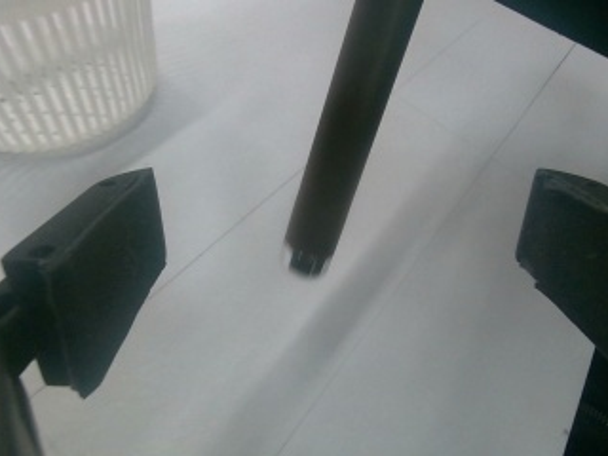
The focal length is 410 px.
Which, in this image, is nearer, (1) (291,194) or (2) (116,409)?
(2) (116,409)

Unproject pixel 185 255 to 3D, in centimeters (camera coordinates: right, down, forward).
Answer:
(-6.2, 1.5, 21.9)

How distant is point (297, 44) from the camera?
342 mm

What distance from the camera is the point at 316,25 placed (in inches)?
14.30

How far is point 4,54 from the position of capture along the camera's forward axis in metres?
0.180

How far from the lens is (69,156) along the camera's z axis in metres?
0.240

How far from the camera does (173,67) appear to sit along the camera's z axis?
0.298 m

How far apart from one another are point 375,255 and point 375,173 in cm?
6.4

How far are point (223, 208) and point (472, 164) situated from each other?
0.183 m

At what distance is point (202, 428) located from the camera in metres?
0.176

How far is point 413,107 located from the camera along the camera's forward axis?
1.060 ft

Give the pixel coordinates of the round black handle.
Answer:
[344, 143]

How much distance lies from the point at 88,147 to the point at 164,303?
11.1 cm

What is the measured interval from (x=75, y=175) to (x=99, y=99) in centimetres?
4.5

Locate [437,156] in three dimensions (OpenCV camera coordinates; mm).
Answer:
(97, -52, 297)

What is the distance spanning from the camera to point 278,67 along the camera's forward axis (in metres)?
0.321

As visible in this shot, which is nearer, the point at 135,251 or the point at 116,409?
the point at 135,251

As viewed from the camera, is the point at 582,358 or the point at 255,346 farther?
the point at 582,358
